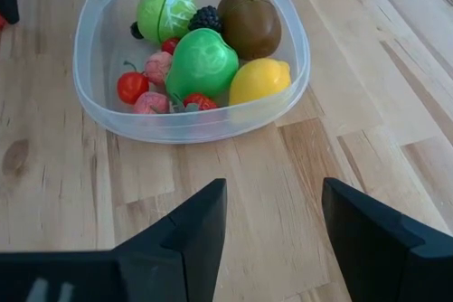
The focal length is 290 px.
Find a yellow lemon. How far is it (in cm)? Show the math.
Pixel: (261, 79)
Edge pixels: (231, 85), (290, 71)
Apparent size = √((290 - 231)² + (85 - 71)²) = 61 px
Physical size ≈ 4.4 cm
Distance from the camera = focal length × physical size / apparent size = 290 × 4.4 / 61 = 20.9 cm
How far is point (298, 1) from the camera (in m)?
0.320
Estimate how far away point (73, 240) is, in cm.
19.0
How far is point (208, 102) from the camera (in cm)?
21.4
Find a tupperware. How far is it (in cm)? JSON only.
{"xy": [105, 43], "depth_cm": 27.5}
